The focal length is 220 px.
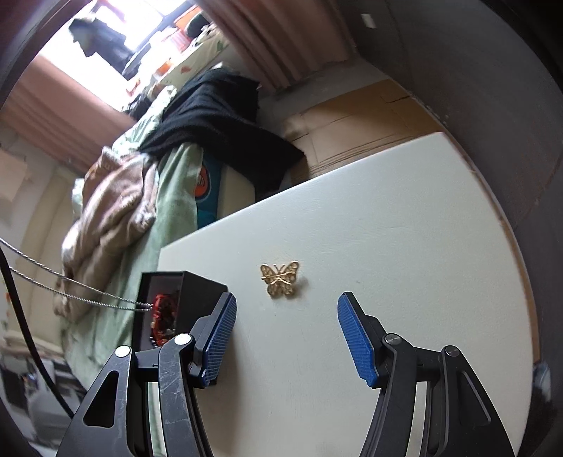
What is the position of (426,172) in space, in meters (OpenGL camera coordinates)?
(0.126, 0.062, -0.156)

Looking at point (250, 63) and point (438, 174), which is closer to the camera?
point (438, 174)

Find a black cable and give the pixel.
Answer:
(24, 327)

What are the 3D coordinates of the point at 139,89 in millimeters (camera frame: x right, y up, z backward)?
(-1464, 1538, -1406)

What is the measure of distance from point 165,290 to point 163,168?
1.374 ft

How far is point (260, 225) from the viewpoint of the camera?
235 millimetres

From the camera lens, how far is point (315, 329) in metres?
0.163

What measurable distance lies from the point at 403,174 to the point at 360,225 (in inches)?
2.55

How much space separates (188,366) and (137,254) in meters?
0.428

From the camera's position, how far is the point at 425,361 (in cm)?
6.3

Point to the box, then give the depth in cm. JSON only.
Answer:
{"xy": [197, 292], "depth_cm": 19.0}

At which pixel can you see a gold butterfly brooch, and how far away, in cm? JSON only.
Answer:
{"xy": [280, 278], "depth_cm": 19.0}

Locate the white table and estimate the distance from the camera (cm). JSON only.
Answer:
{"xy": [387, 229], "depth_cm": 16.2}

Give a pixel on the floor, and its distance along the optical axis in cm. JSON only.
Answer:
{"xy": [352, 116], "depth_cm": 83.8}

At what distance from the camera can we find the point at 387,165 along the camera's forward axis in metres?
0.180

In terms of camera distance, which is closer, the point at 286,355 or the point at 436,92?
the point at 286,355

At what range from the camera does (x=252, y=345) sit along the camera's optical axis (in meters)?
0.185

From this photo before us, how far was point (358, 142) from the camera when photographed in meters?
0.765

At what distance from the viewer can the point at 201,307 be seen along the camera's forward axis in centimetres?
19.0

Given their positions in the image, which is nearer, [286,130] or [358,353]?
[358,353]

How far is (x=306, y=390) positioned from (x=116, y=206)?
0.526 m

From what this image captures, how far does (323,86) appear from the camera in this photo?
1.045 meters
